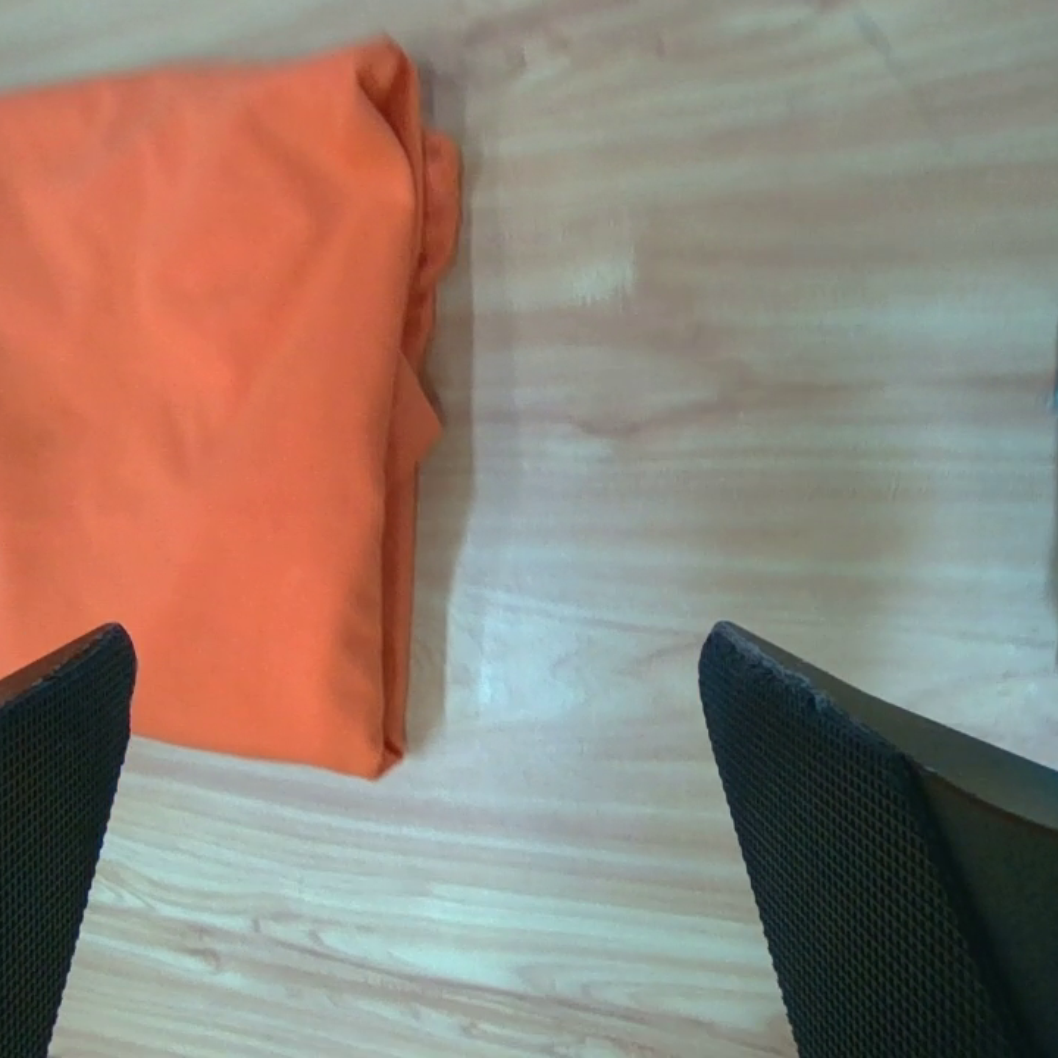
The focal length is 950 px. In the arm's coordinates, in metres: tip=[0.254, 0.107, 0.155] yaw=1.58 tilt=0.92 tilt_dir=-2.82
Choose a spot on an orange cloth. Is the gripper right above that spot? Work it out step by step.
Orange cloth: at (174, 229)
Where the gripper would land: (617, 571)
Offset right in the image ≈ -0.137 m
Offset up in the image ≈ 0.111 m
Image right, in the arm's axes = (cos(yaw), sin(yaw)) = (cos(1.58), sin(1.58)) = (-0.009, 1.000)
Image up, in the arm's axes = (-sin(yaw), cos(yaw)) = (-1.000, -0.009)
Move = offset right · image right + offset up · image up = -0.137 · (-0.009, 1.000) + 0.111 · (-1.000, -0.009) = (-0.110, -0.138) m
Target = tip + move = (0.254, 0.107) + (-0.110, -0.138) = (0.144, -0.031) m
Distance to move = √((-0.110)² + (-0.138)²) = 0.176 m
Lined up (within 0.02 m)? 0.176 ≥ 0.02, so no
